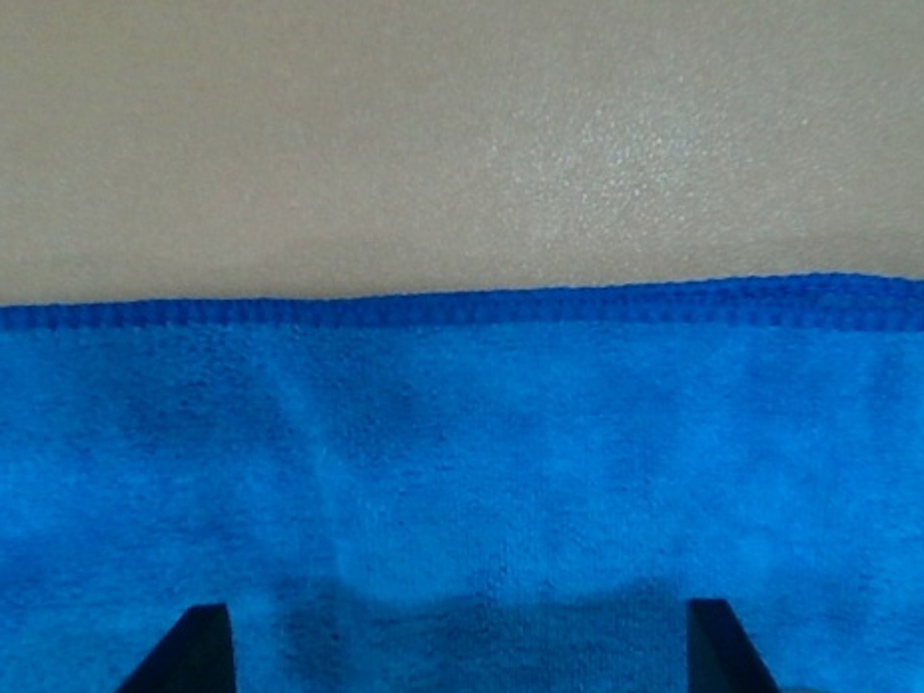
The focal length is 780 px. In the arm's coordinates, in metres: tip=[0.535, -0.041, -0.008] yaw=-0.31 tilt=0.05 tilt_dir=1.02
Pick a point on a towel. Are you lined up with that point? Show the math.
Towel: at (456, 506)
Going straight down, the gripper lands at: (461, 615)
Error right in the image ≈ 0.000 m
Error up in the image ≈ 0.025 m
Image right, in the arm's axes = (cos(yaw), sin(yaw)) = (cos(-0.31), sin(-0.31)) = (0.952, -0.305)
Image up, in the arm's axes = (-sin(yaw), cos(yaw)) = (0.305, 0.952)
Move = error right × image right + error up × image up = 0.000 × (0.952, -0.305) + 0.025 × (0.305, 0.952) = (0.008, 0.024) m
New position = tip + move = (0.535, -0.041) + (0.008, 0.024) = (0.543, -0.017) m
Distance to move = √(0.008² + 0.024²) = 0.025 m
Lined up (within 0.02 m)? 0.025 ≥ 0.02, so no
